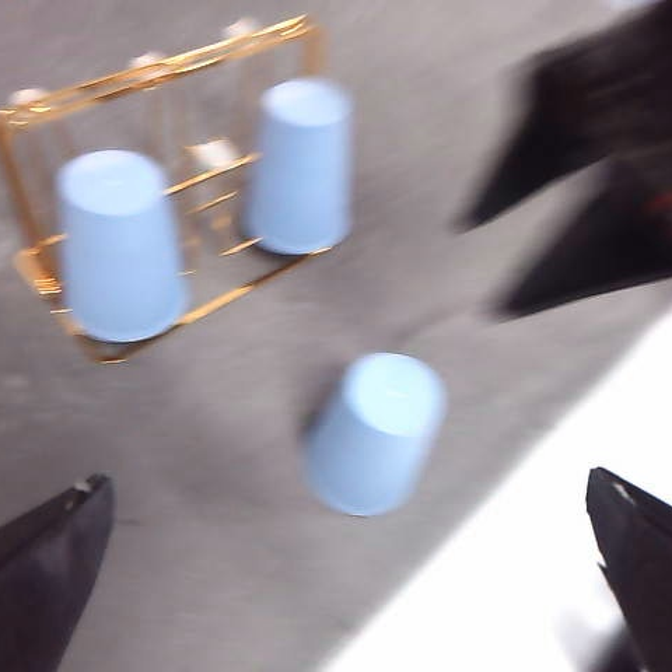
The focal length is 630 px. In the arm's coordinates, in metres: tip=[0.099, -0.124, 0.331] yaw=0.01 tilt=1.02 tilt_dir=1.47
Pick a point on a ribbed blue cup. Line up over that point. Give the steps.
Ribbed blue cup: pixel (122, 258)
Spot straight below the gripper: below the picture
Gap right in the picture: about -0.111 m
Gap up in the picture: about 0.222 m
Picture right, in the arm's axes = (cos(yaw), sin(yaw)) = (cos(0.01), sin(0.01)) = (1.000, 0.010)
Picture up, in the arm's axes = (-sin(yaw), cos(yaw)) = (-0.010, 1.000)
Move = gap right * picture right + gap up * picture up = -0.111 * (1.000, 0.010) + 0.222 * (-0.010, 1.000) = (-0.113, 0.221) m
New position = tip + move = (0.099, -0.124) + (-0.113, 0.221) = (-0.014, 0.097) m
Distance to move = sqrt((-0.113)^2 + 0.221^2) = 0.248 m
Lined up before moving (within 0.02 m)? 0.248 >= 0.02, so no
